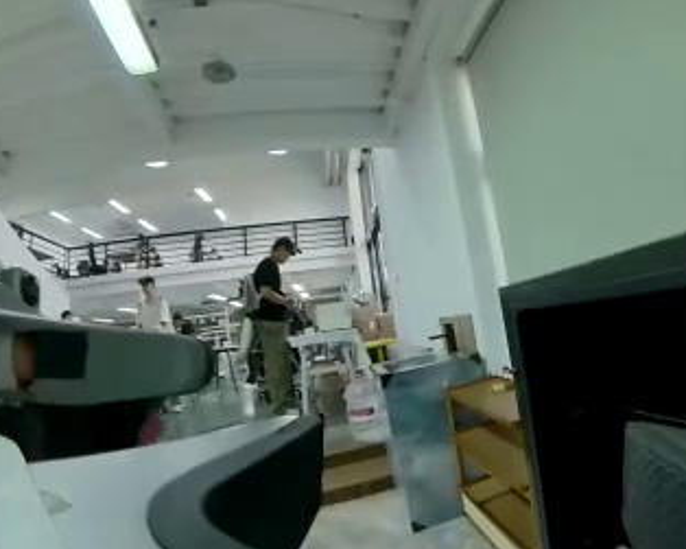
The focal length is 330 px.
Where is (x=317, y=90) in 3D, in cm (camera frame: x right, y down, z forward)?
(-26.3, -140.3, 246.3)

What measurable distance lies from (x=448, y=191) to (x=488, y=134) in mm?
380

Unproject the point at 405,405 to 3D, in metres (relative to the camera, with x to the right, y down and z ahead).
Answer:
(0.250, 0.587, 1.413)

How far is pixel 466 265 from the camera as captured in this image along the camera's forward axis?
1596 mm

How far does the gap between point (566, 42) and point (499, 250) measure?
3.354 feet

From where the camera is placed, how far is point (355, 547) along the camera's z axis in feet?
4.318

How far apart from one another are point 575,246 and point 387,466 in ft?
5.589

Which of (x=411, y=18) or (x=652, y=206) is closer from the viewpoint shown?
(x=652, y=206)

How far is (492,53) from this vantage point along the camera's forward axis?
1386mm

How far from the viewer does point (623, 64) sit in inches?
25.11

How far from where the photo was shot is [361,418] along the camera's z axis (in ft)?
7.422

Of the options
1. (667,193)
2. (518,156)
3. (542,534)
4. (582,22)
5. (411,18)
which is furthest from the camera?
(411,18)

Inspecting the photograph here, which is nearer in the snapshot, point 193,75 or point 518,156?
point 518,156

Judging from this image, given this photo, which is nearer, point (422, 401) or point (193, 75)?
point (422, 401)

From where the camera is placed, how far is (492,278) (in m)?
1.527

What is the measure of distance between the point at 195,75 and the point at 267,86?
1.695ft

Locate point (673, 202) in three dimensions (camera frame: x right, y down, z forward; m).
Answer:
(0.845, -0.198, 0.560)

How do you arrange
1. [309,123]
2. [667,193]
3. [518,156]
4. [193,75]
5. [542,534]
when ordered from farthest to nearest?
[309,123]
[193,75]
[518,156]
[667,193]
[542,534]

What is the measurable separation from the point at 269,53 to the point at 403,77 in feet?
3.011

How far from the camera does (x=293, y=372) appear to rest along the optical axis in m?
3.169

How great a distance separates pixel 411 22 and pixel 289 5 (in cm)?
73.6

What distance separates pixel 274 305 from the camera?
123.82 inches

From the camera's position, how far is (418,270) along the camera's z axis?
2.490 m
